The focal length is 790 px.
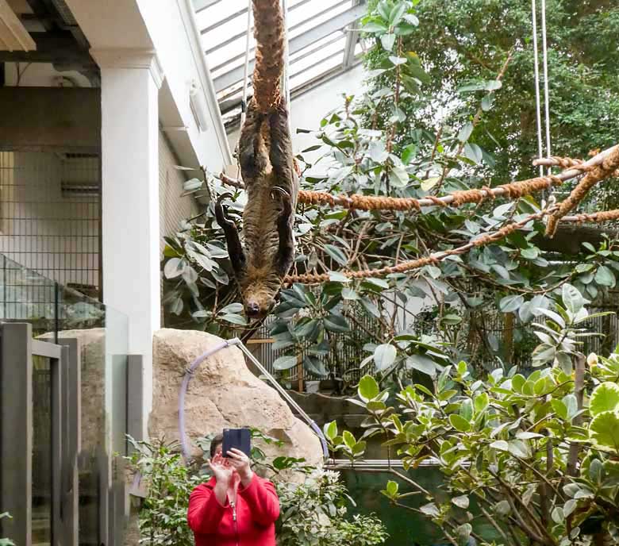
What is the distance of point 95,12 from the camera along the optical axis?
3588mm

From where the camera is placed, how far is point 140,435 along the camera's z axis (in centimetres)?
379

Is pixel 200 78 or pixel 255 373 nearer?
pixel 200 78

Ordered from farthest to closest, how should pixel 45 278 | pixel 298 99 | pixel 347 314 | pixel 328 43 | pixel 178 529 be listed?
pixel 298 99, pixel 328 43, pixel 347 314, pixel 178 529, pixel 45 278

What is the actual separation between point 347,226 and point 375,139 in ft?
2.18

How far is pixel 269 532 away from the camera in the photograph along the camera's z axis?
277cm

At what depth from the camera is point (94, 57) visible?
3984mm

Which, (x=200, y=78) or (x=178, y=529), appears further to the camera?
(x=200, y=78)

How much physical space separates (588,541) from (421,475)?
1.68 m

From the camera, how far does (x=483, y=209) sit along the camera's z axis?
23.5 ft

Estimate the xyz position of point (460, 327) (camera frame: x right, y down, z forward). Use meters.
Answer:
(1.20, 0.43, 6.30)

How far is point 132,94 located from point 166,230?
166 centimetres

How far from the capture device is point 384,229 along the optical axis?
5504 mm

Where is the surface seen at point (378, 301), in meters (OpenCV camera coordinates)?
(0.47, 0.19, 5.48)

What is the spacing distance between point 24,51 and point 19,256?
163 centimetres

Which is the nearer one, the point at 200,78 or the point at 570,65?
the point at 200,78

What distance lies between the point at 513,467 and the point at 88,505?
5.54 ft

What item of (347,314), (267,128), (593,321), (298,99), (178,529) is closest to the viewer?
(267,128)

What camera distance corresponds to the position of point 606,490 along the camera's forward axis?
2574 mm

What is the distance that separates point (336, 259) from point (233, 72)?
4165 millimetres

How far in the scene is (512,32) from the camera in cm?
779

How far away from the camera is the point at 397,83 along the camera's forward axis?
4.96 metres

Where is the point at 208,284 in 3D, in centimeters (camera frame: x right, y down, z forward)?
(-68, 8, 535)
